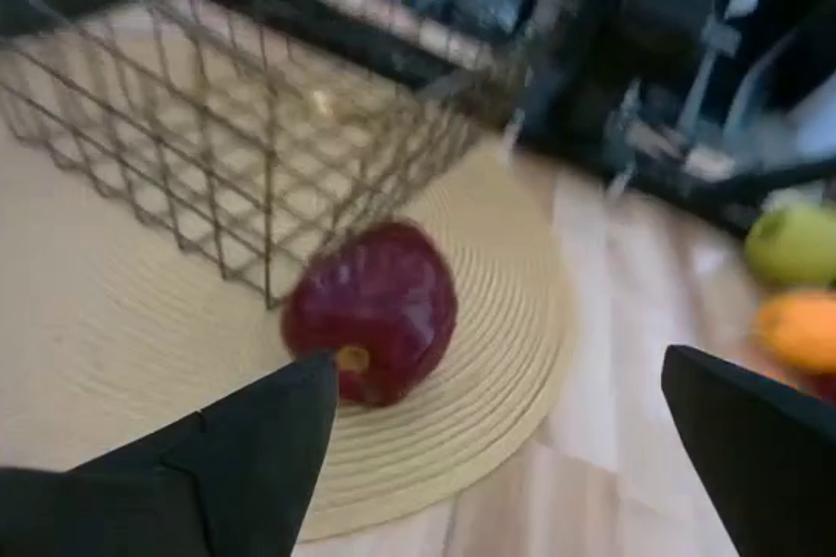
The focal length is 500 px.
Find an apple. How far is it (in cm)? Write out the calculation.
Location: (369, 311)
Endpoints: (318, 253), (434, 369)
Span in the image = √((434 − 318)² + (369 − 253)²) = 164 px
True span ≈ 6.6 cm
Depth = focal length × true span ÷ span in the image = 500 × 6.6 ÷ 164 = 20.1 cm
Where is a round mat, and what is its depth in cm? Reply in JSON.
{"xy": [95, 386], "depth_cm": 18.6}
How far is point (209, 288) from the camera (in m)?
0.233
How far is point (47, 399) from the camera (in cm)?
17.7
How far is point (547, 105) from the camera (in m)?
0.440
